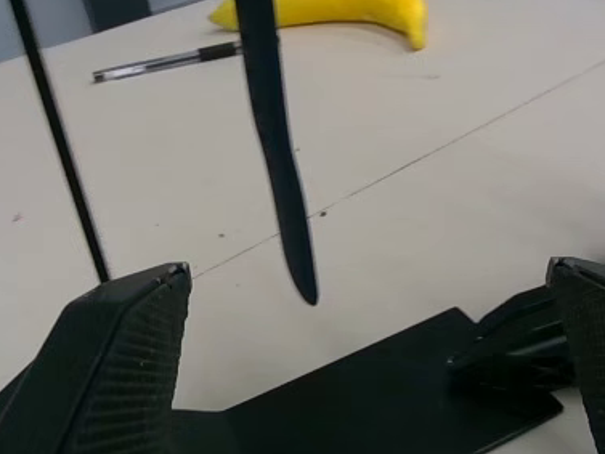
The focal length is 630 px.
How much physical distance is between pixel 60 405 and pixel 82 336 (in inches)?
0.40

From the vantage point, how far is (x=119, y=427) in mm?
69

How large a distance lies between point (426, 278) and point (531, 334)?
0.075m

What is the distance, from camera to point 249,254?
0.303 m

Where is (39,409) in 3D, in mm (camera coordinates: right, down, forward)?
(-25, 17, 61)

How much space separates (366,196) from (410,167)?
3.6 cm

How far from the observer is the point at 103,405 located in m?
0.065

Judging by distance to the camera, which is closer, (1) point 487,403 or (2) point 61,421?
(2) point 61,421

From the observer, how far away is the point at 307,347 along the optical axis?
24.7 centimetres

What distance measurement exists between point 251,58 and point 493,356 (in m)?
0.140

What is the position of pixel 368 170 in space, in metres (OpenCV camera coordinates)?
(0.037, -0.031, 0.352)

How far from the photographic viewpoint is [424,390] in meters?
0.217

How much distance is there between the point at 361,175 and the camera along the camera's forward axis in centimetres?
34.9

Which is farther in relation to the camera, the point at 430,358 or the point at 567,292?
the point at 430,358

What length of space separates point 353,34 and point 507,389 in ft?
1.309

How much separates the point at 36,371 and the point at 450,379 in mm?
177

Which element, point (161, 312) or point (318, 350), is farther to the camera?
point (318, 350)

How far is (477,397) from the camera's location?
211 mm

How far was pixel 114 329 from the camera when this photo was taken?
0.071 m

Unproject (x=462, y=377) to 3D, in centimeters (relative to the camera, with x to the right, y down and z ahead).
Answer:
(5.5, 5.2, 21.5)

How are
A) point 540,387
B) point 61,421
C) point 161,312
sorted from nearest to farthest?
1. point 61,421
2. point 161,312
3. point 540,387

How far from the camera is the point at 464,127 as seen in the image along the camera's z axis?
38.1 centimetres

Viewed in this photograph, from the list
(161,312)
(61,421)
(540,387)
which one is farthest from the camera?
(540,387)
